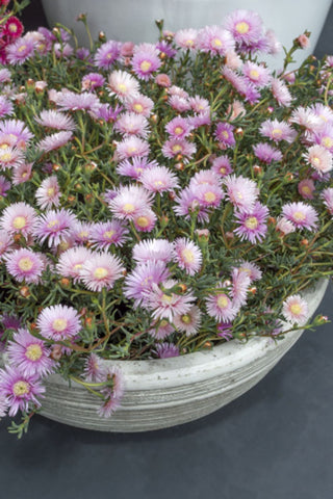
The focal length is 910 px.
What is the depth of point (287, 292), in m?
0.869
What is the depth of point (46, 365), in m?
0.772
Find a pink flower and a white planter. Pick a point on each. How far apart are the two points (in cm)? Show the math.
Pink flower: at (29, 355), depth ≈ 77.8 cm
White planter: at (175, 385), depth ≈ 81.8 cm
Gap in the image plane ≈ 12.9 cm
Depth gap = 81.8 − 77.8 = 4.0 cm
Distance = √(gap in the image plane² + depth gap²) = √(12.9² + 4.0²) = 13.5 cm
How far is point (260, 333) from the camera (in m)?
0.840
